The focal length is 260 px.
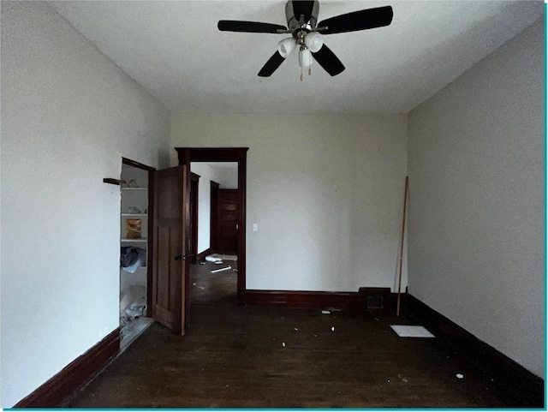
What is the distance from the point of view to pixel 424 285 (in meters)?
3.26

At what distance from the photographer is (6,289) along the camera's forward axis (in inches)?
58.4

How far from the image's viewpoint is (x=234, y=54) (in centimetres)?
230

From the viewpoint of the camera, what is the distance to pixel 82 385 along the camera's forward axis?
201 cm

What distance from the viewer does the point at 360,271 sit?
12.1 feet

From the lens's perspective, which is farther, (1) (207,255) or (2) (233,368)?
(1) (207,255)

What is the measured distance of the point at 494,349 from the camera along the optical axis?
2.16 meters

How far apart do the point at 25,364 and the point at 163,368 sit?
0.97 m

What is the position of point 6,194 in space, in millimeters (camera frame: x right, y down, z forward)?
(-1525, -63, 1470)

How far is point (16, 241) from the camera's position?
1.53 meters

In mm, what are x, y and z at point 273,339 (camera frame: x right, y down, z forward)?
(-5, 1428, 2758)

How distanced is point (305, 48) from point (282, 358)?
101 inches

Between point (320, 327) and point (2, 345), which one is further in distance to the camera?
point (320, 327)

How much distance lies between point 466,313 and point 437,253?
0.69 m

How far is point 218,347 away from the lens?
2.60m

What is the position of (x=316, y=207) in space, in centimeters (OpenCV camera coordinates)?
(61, 2, 371)

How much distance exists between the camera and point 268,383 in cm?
205

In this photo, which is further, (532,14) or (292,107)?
(292,107)

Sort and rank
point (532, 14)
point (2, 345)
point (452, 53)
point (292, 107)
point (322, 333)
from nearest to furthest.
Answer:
point (2, 345), point (532, 14), point (452, 53), point (322, 333), point (292, 107)

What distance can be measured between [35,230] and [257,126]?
2.79m

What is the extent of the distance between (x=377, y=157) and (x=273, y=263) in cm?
213

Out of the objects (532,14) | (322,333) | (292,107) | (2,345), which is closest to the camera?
(2,345)

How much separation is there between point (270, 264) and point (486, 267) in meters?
2.43
